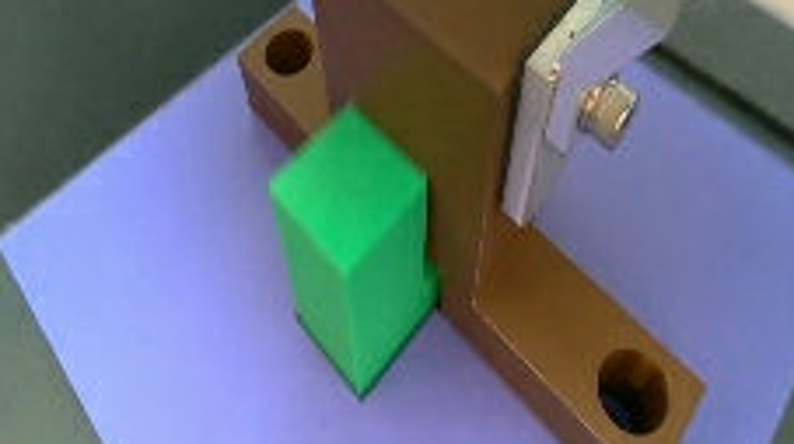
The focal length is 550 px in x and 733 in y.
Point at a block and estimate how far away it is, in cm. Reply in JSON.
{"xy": [351, 208], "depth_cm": 14.1}
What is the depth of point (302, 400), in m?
0.173
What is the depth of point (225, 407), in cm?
17.2
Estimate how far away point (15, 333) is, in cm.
24.2
